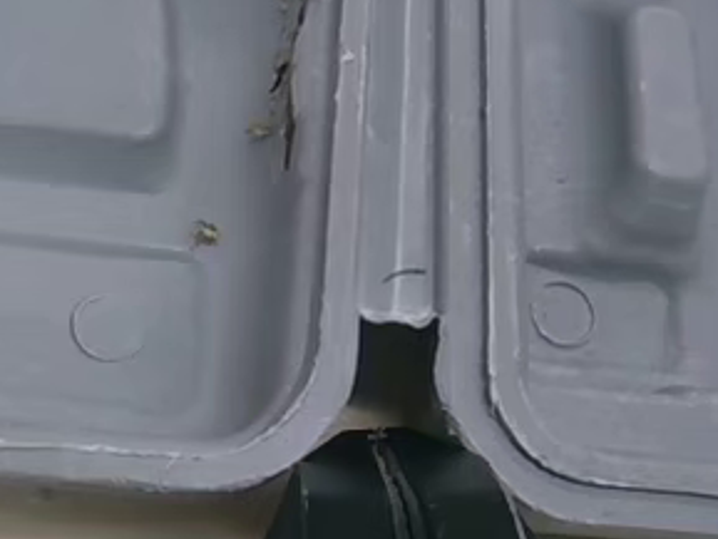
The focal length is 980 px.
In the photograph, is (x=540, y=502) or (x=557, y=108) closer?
(x=540, y=502)

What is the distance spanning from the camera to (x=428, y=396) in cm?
9.7

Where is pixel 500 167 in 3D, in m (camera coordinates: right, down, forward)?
(0.014, -0.010, 0.100)

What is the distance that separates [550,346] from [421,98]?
0.097ft

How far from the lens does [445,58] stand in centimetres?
10.4

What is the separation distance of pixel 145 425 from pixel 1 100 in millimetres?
39

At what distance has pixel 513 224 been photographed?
97 mm

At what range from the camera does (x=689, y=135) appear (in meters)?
0.120

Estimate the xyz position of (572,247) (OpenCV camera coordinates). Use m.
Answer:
(0.024, -0.002, 0.113)

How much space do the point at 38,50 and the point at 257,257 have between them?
0.034 m

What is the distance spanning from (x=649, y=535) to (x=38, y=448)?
0.182 ft

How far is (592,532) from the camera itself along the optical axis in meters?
0.088

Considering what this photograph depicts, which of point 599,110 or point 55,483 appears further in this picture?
point 599,110

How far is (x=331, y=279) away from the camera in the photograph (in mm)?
91

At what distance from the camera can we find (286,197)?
10.1 centimetres

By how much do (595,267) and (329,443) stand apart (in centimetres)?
4.1

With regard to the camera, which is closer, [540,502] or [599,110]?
[540,502]

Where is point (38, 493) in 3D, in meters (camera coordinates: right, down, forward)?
(-0.032, 0.022, 0.093)

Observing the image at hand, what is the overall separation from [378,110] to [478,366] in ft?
0.092

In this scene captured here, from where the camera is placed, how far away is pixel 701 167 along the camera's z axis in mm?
118

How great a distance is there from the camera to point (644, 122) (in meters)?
0.120
